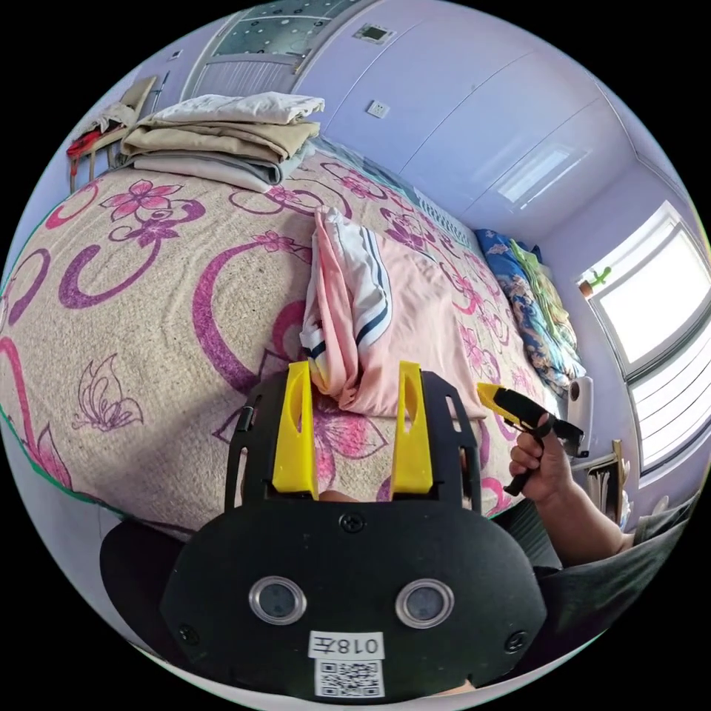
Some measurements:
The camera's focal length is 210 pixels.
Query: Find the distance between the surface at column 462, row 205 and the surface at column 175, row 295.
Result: Approximately 71.9 inches
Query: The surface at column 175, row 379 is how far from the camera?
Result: Approximately 4.8 inches
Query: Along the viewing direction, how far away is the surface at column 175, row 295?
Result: Approximately 5.6 inches
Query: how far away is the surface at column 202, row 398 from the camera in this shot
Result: Approximately 5.2 inches
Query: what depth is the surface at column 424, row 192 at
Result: Approximately 45.4 inches
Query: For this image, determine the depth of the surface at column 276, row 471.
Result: Approximately 2.6 inches
